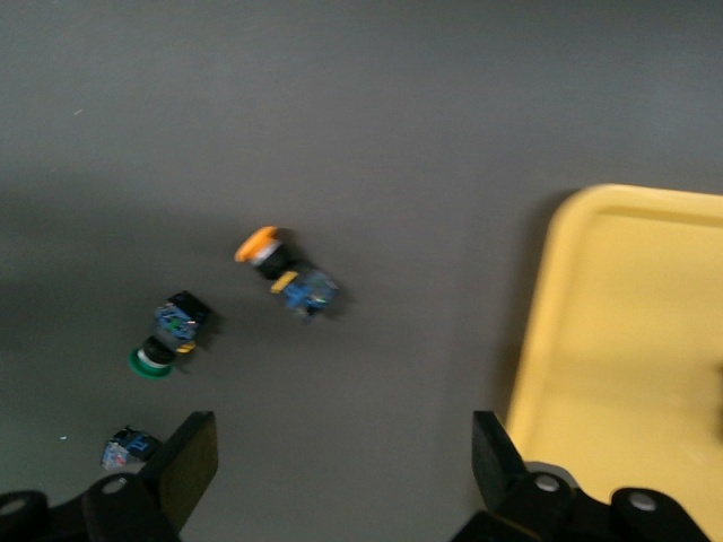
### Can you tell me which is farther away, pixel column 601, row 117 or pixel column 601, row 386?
pixel column 601, row 386

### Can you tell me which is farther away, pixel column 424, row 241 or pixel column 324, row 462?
pixel column 324, row 462

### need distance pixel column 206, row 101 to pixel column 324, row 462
about 13.6 inches

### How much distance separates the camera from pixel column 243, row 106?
about 13.5 inches

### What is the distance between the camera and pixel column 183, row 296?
about 15.3 inches

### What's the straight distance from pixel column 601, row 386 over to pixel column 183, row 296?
about 14.5 inches

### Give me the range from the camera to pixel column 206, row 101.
about 13.7 inches

